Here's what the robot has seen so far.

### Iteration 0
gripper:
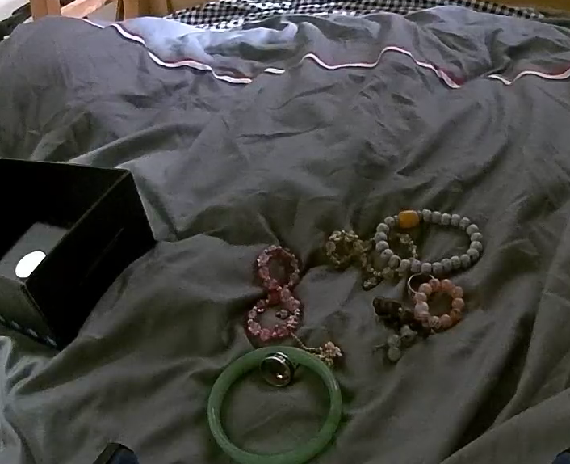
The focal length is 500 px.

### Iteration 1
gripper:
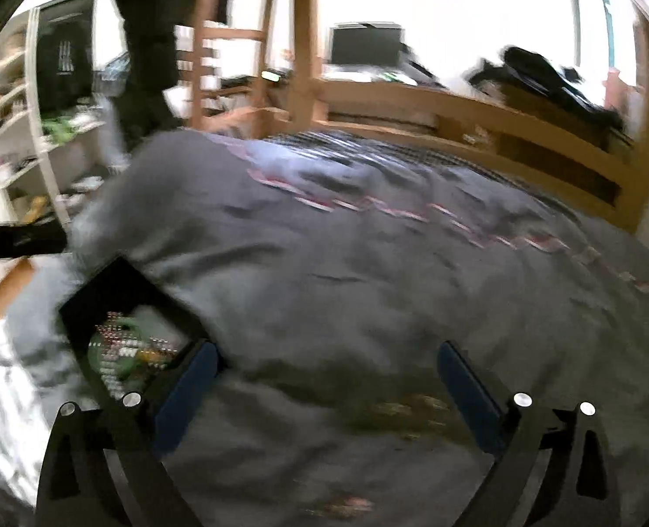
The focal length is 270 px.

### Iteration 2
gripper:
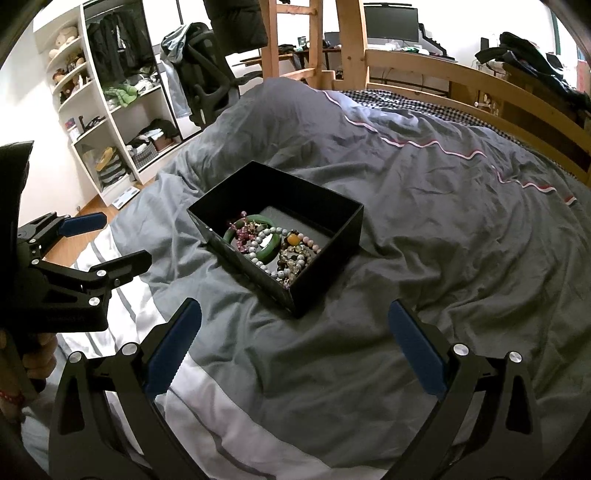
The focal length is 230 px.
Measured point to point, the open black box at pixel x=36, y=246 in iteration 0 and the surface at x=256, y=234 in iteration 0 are 8.2 inches apart.
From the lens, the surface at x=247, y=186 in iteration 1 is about 14.4 inches away.
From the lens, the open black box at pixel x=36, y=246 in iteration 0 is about 15.9 inches away.
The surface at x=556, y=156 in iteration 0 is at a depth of 14.1 inches.
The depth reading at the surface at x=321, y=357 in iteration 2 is 7.2 inches.
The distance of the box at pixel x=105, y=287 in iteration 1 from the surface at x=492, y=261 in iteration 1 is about 18.2 inches.
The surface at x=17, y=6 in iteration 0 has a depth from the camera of 73.3 inches.
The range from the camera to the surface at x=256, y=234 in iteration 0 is 13.6 inches.
